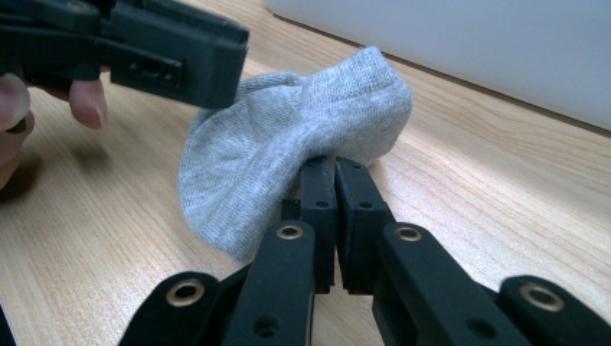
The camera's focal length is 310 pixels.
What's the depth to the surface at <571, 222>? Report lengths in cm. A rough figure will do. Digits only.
11

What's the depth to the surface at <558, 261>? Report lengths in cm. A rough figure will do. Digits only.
11

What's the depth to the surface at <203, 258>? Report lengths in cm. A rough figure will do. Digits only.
12

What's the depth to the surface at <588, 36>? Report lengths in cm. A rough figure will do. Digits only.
11

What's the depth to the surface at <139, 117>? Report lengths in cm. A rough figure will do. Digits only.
18

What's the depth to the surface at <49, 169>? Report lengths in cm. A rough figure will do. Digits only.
16

